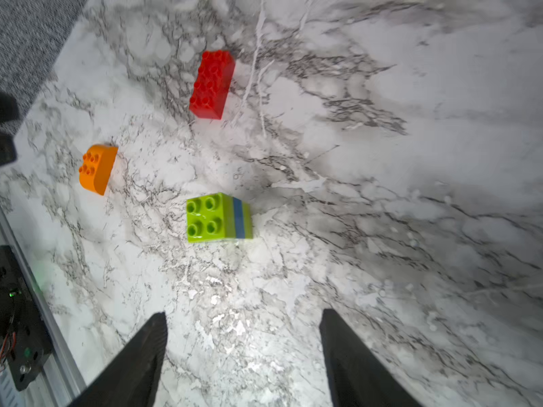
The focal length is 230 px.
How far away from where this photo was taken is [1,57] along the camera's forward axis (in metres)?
0.34

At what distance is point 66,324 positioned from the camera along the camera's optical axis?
0.856ft

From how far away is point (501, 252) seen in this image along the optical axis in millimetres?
170

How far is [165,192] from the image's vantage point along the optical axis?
9.91 inches

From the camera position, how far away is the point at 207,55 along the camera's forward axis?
236 millimetres

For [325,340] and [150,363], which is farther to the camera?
[325,340]

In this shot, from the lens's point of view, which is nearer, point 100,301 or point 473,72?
point 473,72

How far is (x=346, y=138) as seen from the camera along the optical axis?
20.8 centimetres

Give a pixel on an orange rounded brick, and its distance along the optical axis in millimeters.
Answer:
(97,168), 265 millimeters

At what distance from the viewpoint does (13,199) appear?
0.34 metres

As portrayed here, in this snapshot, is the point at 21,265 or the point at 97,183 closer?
the point at 97,183

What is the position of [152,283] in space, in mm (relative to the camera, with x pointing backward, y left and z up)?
(-237, 131, -82)

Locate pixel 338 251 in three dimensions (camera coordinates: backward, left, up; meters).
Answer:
(-0.195, -0.053, -0.036)

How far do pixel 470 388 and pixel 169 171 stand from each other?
29.7cm

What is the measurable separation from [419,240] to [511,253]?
0.156ft

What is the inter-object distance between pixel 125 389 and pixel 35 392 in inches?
14.42

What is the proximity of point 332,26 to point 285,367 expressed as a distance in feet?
0.95

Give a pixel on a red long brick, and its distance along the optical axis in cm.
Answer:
(212,84), 22.7 cm

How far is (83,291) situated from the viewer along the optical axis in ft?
0.86
